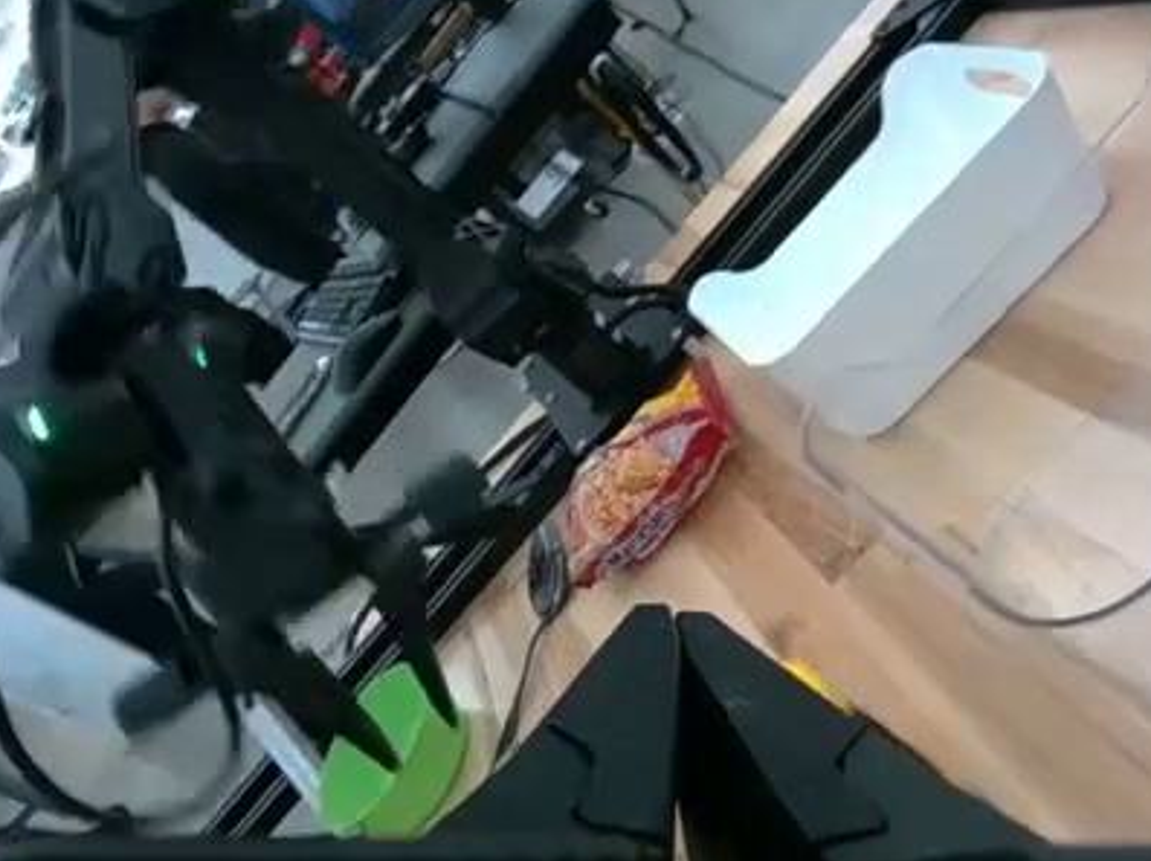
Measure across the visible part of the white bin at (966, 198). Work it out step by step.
Actual size ≈ 18.0 cm
Opposite edges: (767, 370), (1054, 83)
Size in the image = √((1054 - 767)² + (370 - 83)²) = 406 px
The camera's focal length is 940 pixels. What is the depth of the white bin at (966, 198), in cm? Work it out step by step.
Distance from the camera = focal length · actual size / size in the image = 940 · 18.0 / 406 = 41.7 cm
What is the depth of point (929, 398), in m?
0.487
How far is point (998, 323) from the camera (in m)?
0.480
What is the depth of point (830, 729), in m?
0.073
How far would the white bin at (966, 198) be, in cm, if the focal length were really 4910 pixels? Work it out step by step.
Distance from the camera = focal length · actual size / size in the image = 4910 · 18.0 / 406 = 217.7 cm
